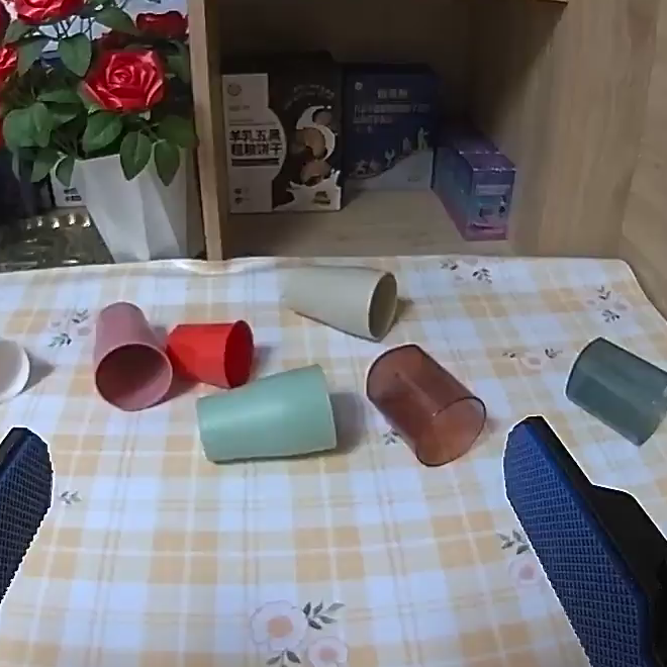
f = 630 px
Operator: Given that the pink cup at pixel (132,377) won't move, must the green cup at pixel (279,413) go left or right to reach it?
Robot: left
Operator: Is a gripper opening of 4 centimetres too small to fit around the green cup at pixel (279,413)?
Robot: yes
